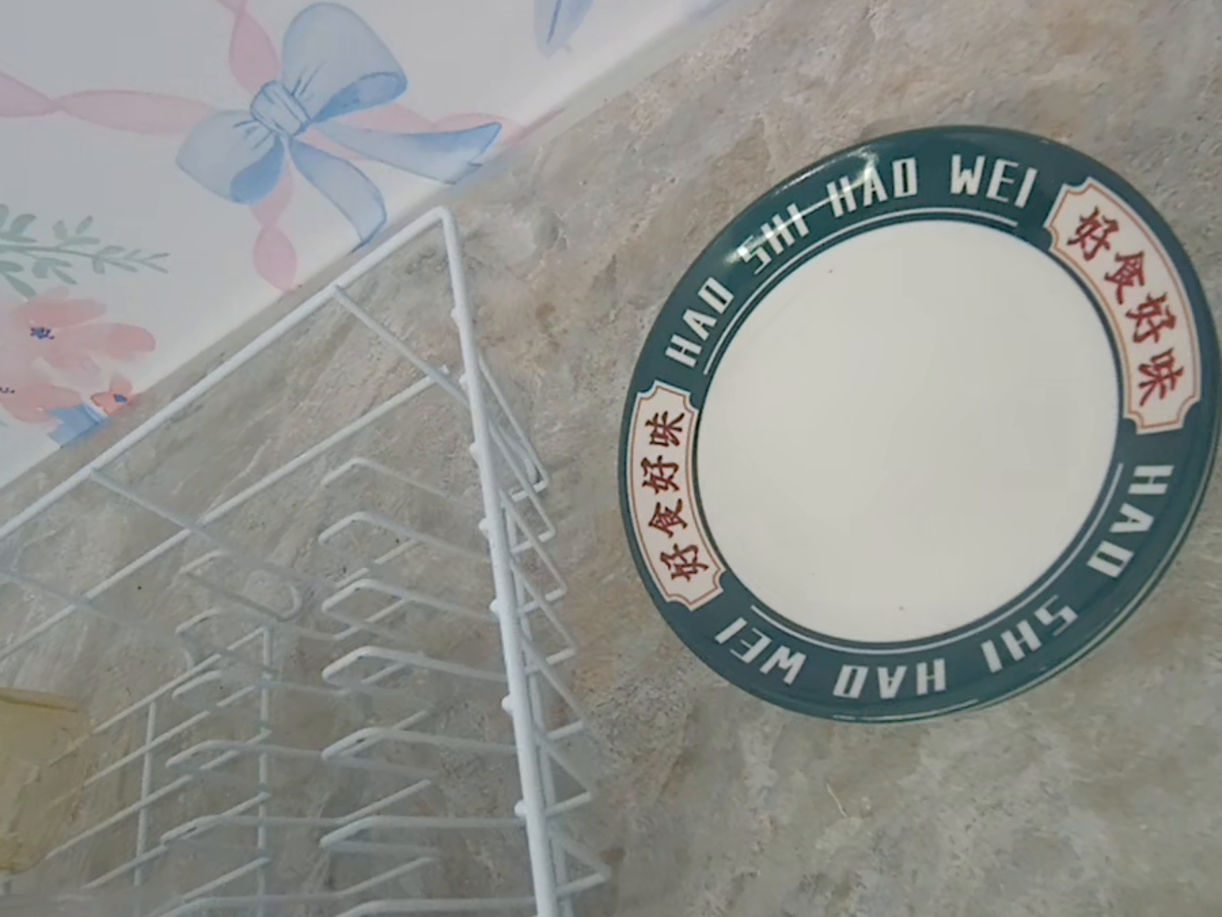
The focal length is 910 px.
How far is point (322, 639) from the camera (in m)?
0.442
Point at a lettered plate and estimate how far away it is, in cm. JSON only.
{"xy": [930, 394], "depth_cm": 32.1}
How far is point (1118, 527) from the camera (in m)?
0.260
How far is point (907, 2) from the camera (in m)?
0.404
